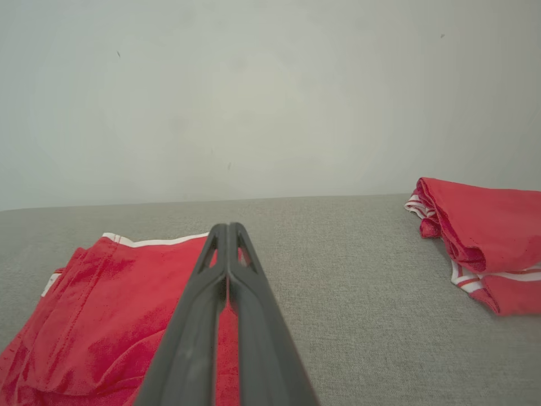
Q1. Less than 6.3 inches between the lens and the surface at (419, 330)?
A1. No

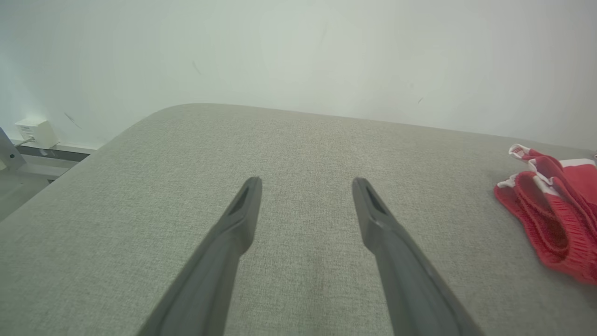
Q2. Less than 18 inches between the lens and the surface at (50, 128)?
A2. No

